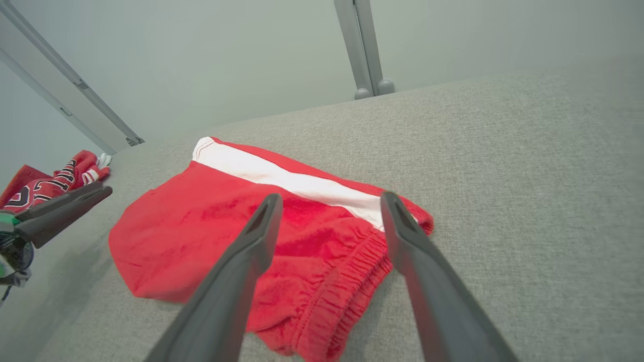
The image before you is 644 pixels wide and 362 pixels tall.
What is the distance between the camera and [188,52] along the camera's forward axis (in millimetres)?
651

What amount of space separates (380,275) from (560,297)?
0.304 feet

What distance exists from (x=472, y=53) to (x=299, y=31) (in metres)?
0.373

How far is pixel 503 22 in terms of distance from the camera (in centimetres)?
46.0

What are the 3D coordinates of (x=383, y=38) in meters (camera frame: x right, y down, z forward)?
(0.132, -0.307, 0.534)

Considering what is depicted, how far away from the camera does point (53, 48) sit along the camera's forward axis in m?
0.739

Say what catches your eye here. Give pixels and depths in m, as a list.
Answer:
- garment (201, 225): 0.217 m

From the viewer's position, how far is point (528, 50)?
481mm

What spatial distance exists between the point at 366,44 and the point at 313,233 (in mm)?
523

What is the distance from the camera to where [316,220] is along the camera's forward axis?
17.8 centimetres

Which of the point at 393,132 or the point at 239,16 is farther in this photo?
the point at 239,16

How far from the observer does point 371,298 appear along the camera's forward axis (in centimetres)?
15.3

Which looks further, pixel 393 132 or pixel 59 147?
pixel 59 147

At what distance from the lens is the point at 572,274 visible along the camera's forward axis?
0.421 ft

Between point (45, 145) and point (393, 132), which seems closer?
point (393, 132)

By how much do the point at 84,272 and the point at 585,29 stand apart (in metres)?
0.866

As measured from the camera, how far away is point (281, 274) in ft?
0.460

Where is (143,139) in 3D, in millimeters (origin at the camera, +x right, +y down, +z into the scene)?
(-723, -166, 983)
